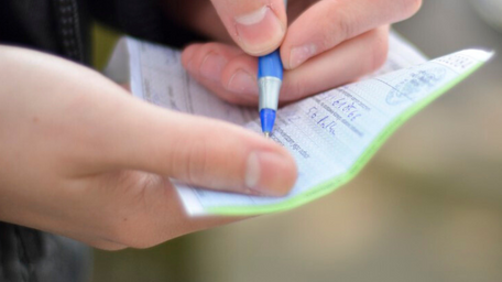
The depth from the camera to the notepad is 0.31 m.
